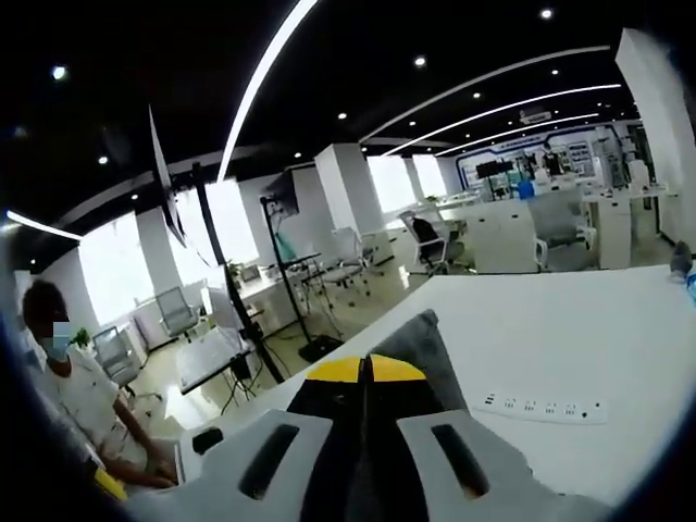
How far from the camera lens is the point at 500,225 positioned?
214.2 centimetres

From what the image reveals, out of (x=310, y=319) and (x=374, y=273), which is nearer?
(x=310, y=319)

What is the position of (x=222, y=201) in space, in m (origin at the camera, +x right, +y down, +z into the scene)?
(-2.826, -1.070, 4.041)

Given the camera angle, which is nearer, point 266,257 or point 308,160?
point 266,257

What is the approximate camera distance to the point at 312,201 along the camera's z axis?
502.2 centimetres

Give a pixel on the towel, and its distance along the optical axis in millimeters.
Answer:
[419, 344], 145 millimeters

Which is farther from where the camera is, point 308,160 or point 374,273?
point 308,160

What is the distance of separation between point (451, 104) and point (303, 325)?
4.632 metres

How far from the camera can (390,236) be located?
420.2 centimetres

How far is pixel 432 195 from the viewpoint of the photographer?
4.967m

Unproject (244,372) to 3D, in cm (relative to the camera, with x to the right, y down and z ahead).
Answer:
(-105.0, 107.9, 169.3)

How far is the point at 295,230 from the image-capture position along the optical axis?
474.5cm

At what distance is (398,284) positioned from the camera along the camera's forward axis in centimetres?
330.8

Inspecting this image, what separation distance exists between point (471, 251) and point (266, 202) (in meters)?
2.356

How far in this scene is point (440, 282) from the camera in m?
0.948

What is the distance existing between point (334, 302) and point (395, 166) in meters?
3.580

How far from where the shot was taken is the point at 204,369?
479mm

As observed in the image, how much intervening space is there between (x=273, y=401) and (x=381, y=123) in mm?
4675
